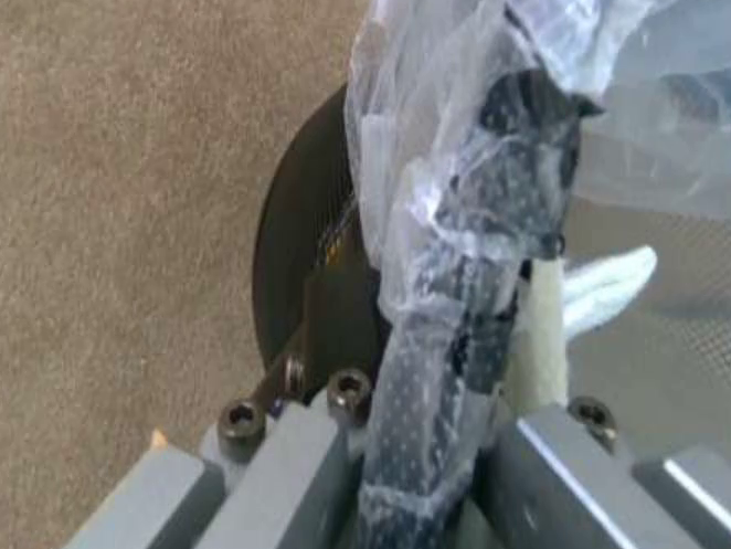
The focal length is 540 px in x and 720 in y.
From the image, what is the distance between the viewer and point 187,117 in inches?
14.91

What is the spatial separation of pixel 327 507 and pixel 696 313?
226mm

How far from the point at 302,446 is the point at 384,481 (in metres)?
0.016

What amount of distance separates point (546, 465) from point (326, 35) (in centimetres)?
37.9

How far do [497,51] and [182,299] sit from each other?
322mm

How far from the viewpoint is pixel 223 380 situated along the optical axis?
0.387 meters

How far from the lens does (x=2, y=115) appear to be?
1.098 feet

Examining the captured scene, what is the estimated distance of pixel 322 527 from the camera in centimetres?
8.7

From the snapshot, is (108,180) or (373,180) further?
(108,180)

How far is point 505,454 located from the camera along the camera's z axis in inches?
3.74

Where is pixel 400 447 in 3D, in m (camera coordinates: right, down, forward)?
(0.006, 0.022, 0.092)

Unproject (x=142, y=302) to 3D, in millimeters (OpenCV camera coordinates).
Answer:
(-156, 15, 366)

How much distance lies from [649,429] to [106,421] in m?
0.325

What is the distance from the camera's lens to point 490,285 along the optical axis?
0.092 meters

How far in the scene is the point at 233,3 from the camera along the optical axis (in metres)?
0.393

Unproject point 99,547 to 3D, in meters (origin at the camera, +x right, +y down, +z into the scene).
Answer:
(-0.035, 0.027, 0.068)

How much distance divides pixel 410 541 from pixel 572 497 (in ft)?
0.088

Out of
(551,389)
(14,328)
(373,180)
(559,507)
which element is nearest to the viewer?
(559,507)

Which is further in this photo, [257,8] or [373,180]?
[257,8]

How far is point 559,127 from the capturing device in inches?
3.59

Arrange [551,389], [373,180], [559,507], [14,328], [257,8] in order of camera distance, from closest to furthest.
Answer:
[559,507]
[551,389]
[373,180]
[14,328]
[257,8]

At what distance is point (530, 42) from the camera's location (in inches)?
3.74

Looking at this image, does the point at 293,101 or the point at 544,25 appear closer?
the point at 544,25
